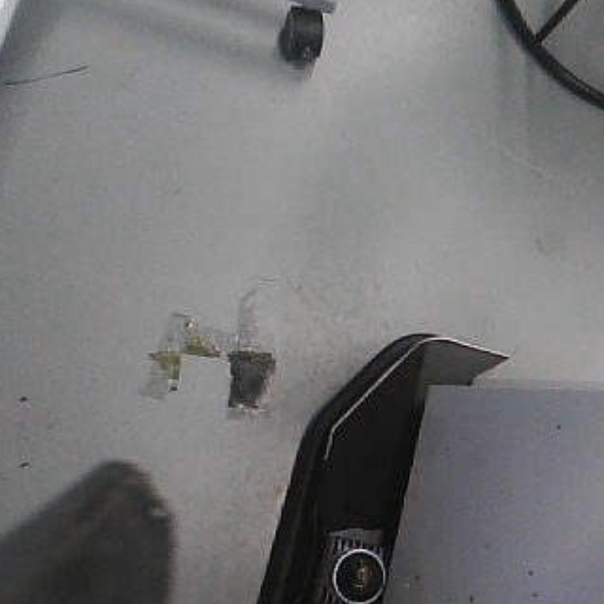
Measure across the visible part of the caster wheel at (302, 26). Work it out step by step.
True span ~ 6.2 cm
Endpoints: (302, 8), (302, 61)
Span in pixels = 61 - 8 = 53 px
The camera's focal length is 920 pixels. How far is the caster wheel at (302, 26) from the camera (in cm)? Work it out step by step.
Distance from the camera = focal length * true span / span in pixels = 920 * 6.2 / 53 = 107.6 cm
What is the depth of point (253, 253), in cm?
106.7
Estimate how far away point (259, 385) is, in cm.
103.3
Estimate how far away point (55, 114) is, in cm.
104.6
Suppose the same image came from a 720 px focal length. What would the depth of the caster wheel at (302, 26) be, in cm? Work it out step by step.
Distance from the camera = focal length * true span / span in pixels = 720 * 6.2 / 53 = 84.2 cm
